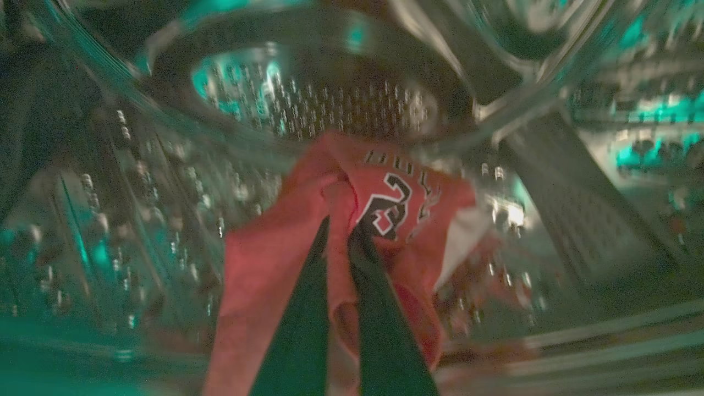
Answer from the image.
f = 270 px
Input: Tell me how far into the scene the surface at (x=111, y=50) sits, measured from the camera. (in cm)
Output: 23.6 cm
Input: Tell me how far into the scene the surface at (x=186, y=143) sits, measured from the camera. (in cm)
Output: 28.8 cm
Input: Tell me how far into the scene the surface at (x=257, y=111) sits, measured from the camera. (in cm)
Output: 30.6 cm
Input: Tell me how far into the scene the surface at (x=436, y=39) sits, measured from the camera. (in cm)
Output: 24.4 cm
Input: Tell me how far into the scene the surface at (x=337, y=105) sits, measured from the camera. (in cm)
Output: 30.4 cm
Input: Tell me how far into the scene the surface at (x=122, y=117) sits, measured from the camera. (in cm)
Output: 25.1 cm
